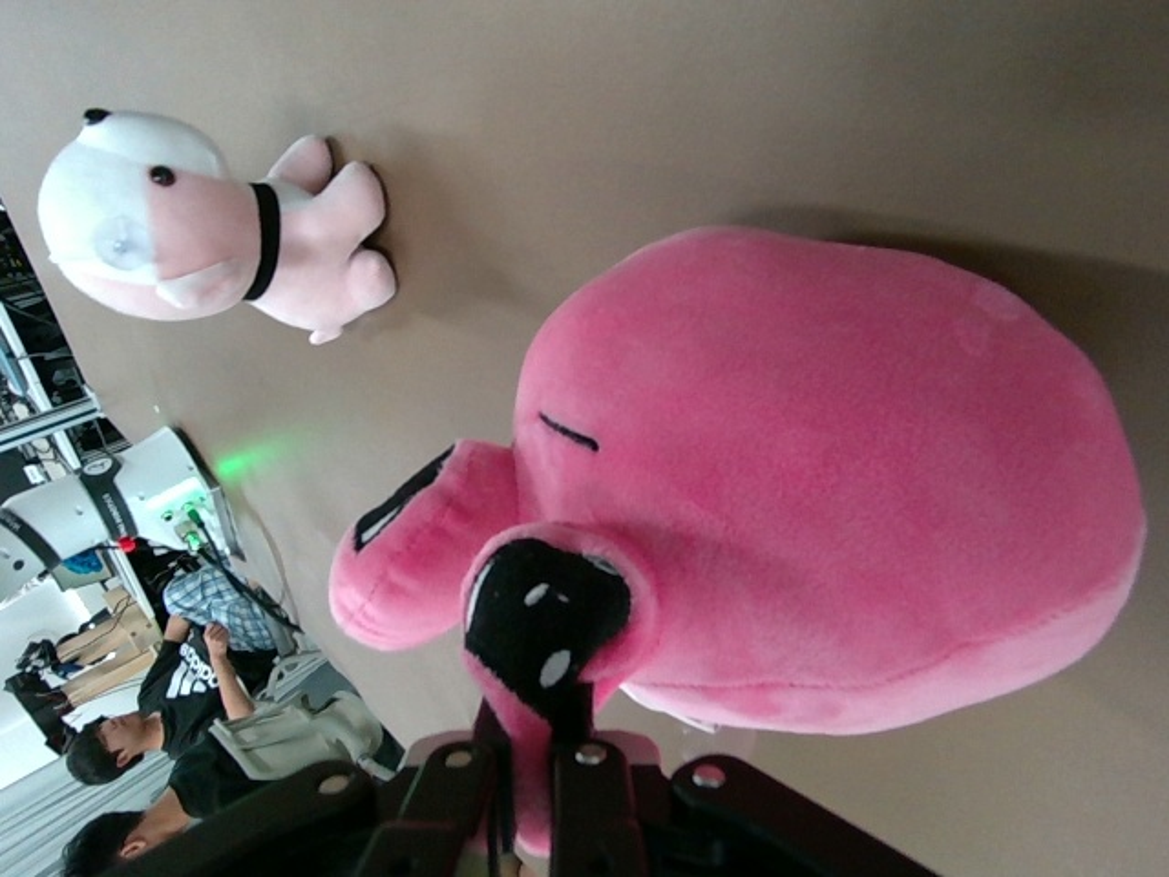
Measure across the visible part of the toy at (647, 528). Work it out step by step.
Real size ≈ 20.1 cm
Endpoints: (345, 631), (1098, 377)
Size in the image = √((1098 − 345)² + (631 − 377)²) = 795 px
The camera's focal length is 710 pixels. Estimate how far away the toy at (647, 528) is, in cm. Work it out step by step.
Depth = focal length × real size / size in the image = 710 × 20.1 / 795 = 18.0 cm
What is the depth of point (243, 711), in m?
2.803
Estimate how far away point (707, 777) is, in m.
0.108
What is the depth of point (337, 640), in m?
0.993
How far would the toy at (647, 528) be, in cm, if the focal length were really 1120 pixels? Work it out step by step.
Depth = focal length × real size / size in the image = 1120 × 20.1 / 795 = 28.3 cm
